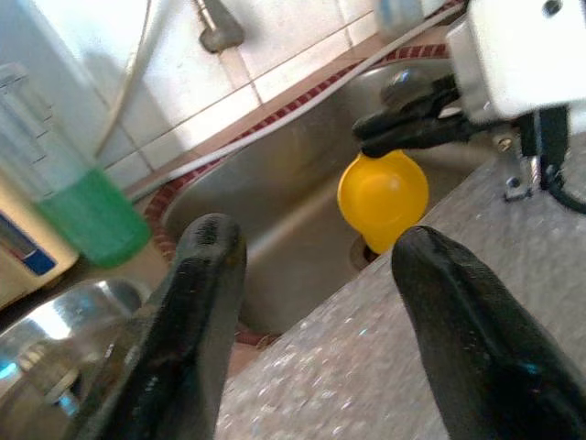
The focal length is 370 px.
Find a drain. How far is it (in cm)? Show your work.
Position in the image: (363, 256)
Edge pixels: (352, 263), (368, 246)
Apparent size = sqrt((368 - 352)^2 + (263 - 246)^2) = 23 px
True size ≈ 3.0 cm
Depth = focal length * true size / apparent size = 370 * 3.0 / 23 = 48.3 cm
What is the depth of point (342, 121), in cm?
53.9
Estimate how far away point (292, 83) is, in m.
0.584
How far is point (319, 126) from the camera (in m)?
0.521
